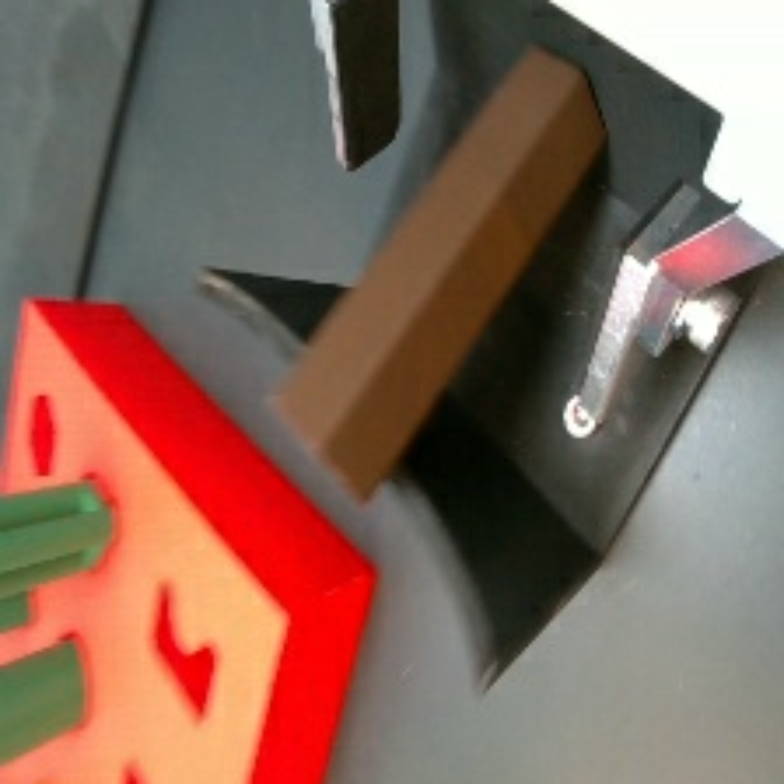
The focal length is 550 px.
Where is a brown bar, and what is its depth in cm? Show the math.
Pixel: (383, 358)
Edge pixels: (395, 234), (497, 301)
Apparent size = √((497 − 395)² + (301 − 234)²) = 122 px
Actual size ≈ 2.9 cm
Depth = focal length × actual size / apparent size = 550 × 2.9 / 122 = 13.1 cm
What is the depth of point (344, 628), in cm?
21.6
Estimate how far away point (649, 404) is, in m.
0.158
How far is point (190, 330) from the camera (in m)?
0.297
